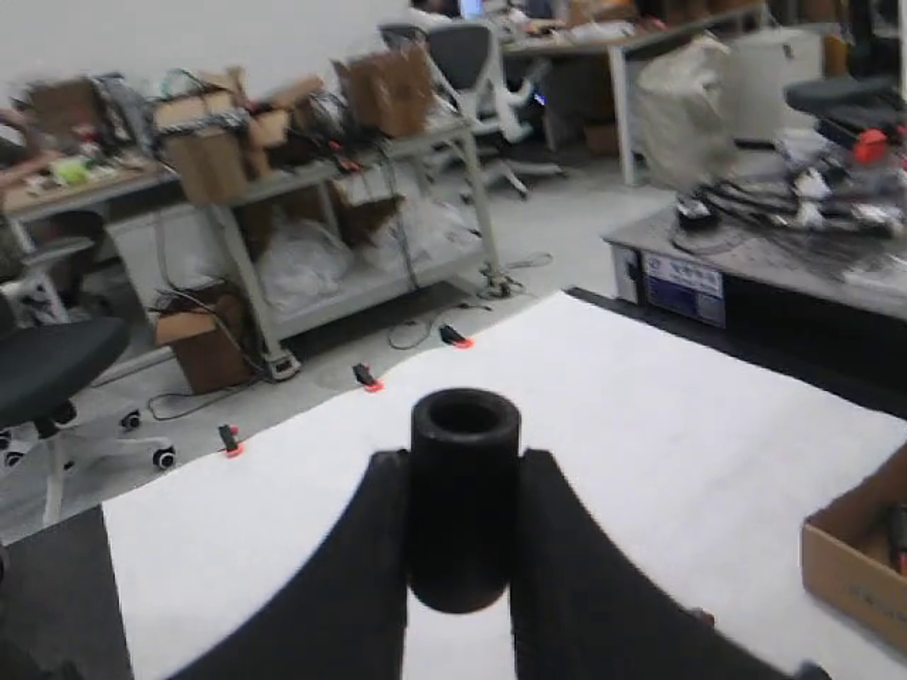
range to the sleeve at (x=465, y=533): 10.9 centimeters.
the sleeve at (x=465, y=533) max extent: 3.7 centimeters.
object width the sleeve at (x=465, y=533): 1.8 centimeters.
